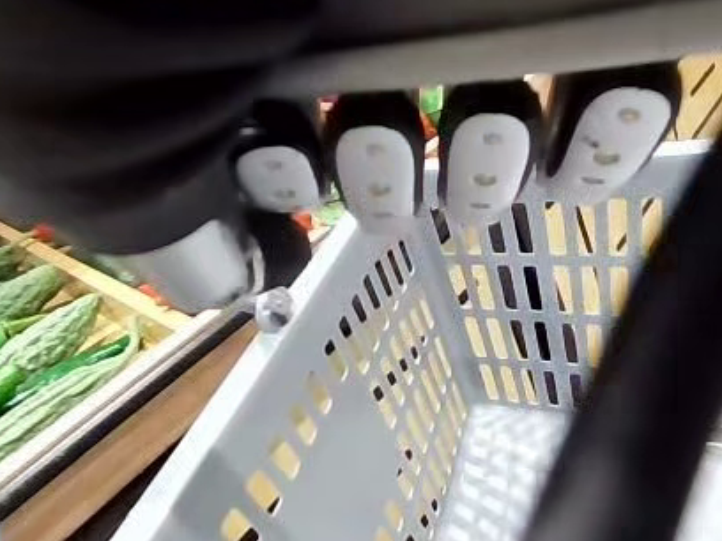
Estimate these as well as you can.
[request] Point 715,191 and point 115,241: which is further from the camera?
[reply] point 115,241
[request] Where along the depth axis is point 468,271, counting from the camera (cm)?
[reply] about 31 cm
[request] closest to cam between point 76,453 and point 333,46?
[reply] point 333,46
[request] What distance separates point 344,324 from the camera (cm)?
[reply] about 26 cm
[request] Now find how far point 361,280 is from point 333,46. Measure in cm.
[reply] about 19 cm
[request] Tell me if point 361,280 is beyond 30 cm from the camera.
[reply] nope
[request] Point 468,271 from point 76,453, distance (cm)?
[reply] about 26 cm
